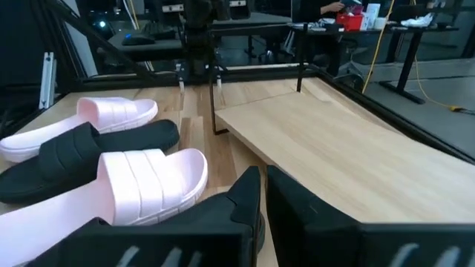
Operator: Would a gripper moving from the black slide @ (61, 169) to the pink slide @ (149, 185) need to go rightward in the frame?
Robot: yes
Operator: From the camera's view, to sweep the pink slide @ (149, 185) away from the gripper, do you sweep to the right?
Robot: no
Operator: If you stood in front of the camera, facing it, which way, right or left, would you turn your head to look straight at the black slide @ (61, 169)?
Robot: right
